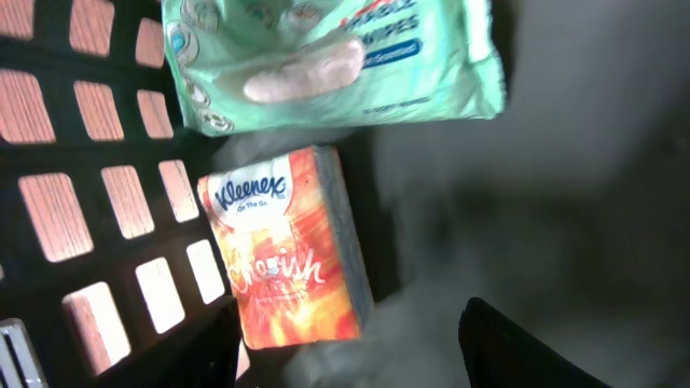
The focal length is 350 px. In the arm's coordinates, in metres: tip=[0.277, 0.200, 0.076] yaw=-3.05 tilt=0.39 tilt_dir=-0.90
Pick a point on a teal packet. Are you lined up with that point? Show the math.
Teal packet: at (286, 64)
Going straight down, the gripper lands at: (374, 255)
Gap right in the image ≈ -0.024 m
Gap up in the image ≈ 0.073 m
Image right, in the arm's axes = (cos(yaw), sin(yaw)) = (cos(-3.05), sin(-3.05)) = (-0.996, -0.091)
Image up, in the arm's axes = (-sin(yaw), cos(yaw)) = (0.091, -0.996)
Move = gap right * image right + gap up * image up = -0.024 * (-0.996, -0.091) + 0.073 * (0.091, -0.996) = (0.031, -0.071) m
Goal = tip + move = (0.277, 0.200) + (0.031, -0.071) = (0.308, 0.129) m
Length of the move = sqrt(0.031^2 + (-0.071)^2) = 0.077 m
Lined up (within 0.02 m)? 0.077 >= 0.02, so no
